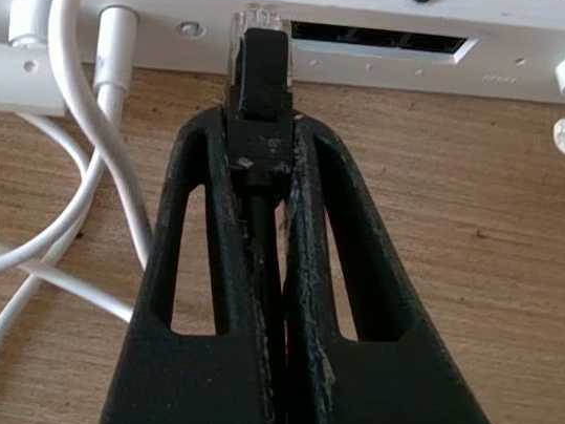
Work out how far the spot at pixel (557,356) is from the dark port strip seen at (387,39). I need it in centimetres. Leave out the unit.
8.4
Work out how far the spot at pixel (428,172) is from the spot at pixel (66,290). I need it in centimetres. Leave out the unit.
9.4
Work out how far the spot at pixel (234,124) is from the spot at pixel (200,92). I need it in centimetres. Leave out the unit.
5.7
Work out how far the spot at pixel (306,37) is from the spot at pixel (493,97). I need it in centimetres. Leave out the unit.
5.9
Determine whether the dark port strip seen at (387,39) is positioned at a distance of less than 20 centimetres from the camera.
yes
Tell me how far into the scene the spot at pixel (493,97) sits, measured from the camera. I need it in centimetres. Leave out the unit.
18.9
